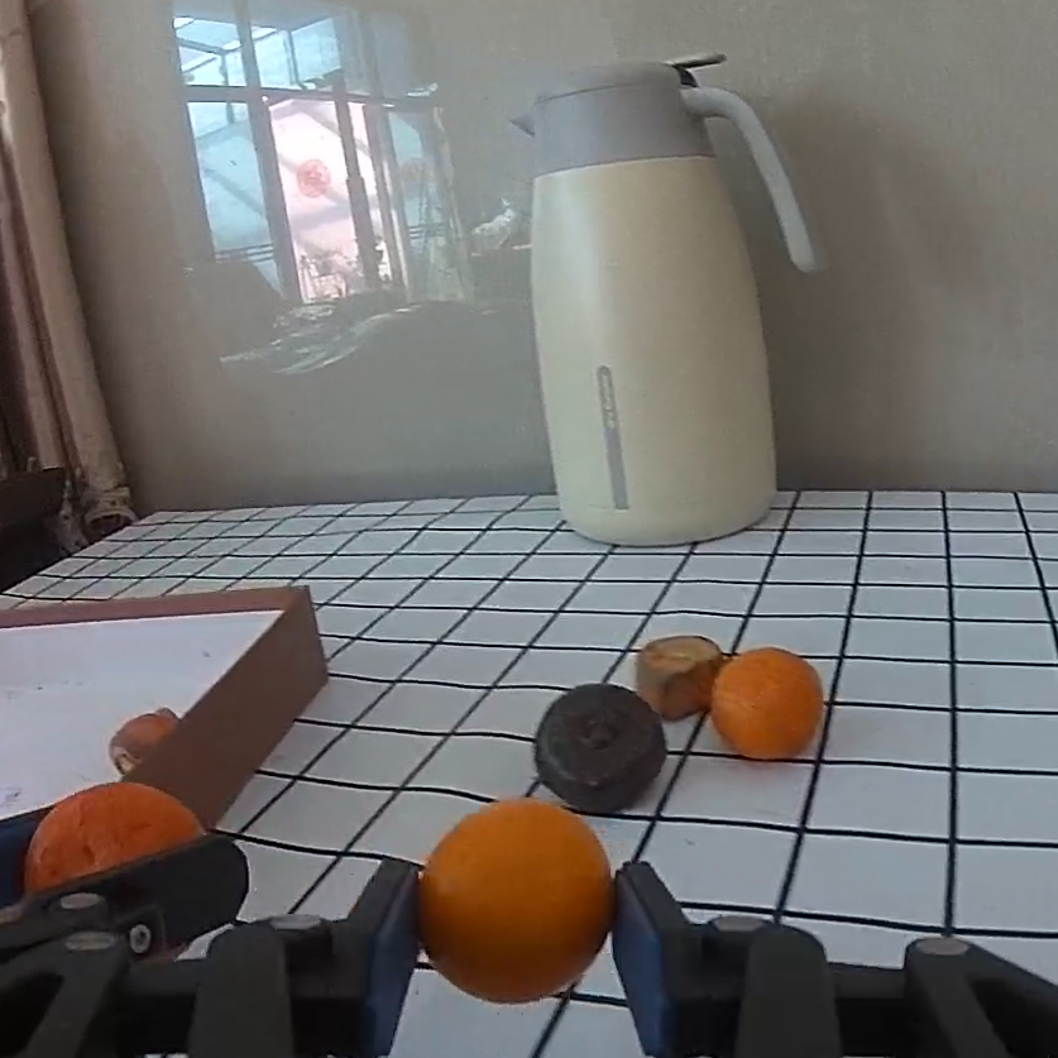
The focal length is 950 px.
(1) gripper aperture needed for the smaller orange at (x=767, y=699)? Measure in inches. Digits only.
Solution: 1.5
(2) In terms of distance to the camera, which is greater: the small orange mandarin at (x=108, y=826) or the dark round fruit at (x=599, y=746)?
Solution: dark round fruit
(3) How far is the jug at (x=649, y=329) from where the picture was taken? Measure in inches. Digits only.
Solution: 18.8
